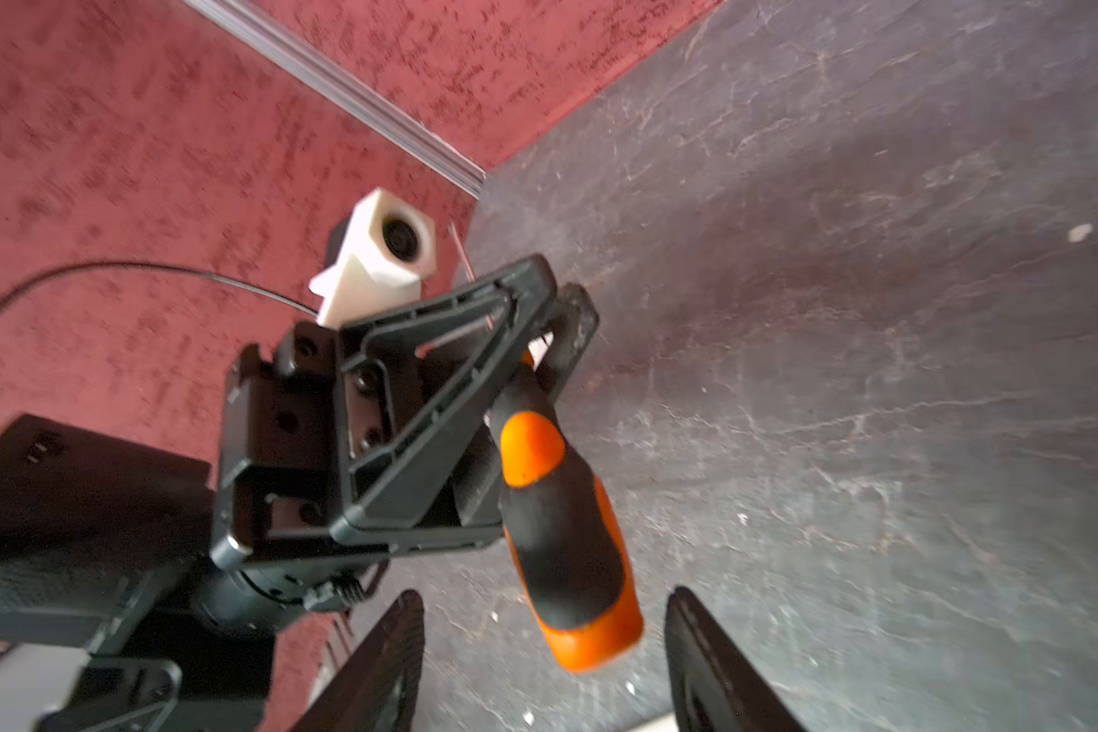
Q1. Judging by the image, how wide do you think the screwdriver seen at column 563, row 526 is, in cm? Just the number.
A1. 2.5

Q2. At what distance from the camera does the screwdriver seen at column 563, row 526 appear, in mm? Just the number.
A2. 92

